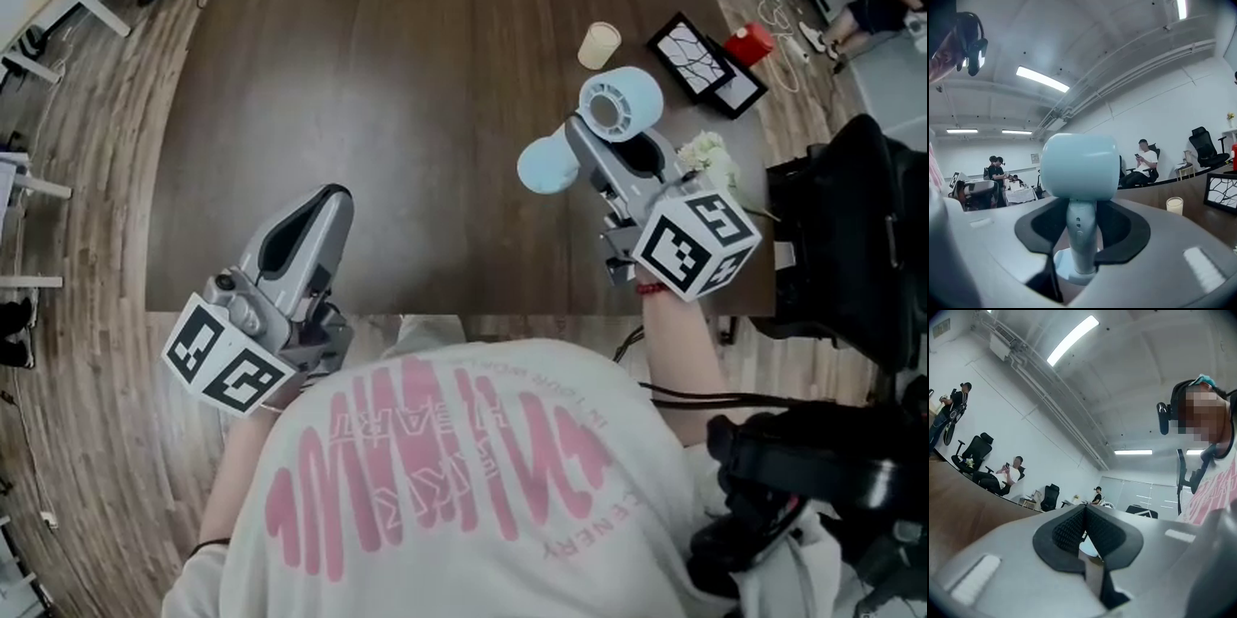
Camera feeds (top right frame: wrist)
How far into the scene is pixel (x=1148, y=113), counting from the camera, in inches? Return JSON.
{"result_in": 73.4}
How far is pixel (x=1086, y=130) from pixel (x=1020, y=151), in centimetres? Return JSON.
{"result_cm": 367.3}
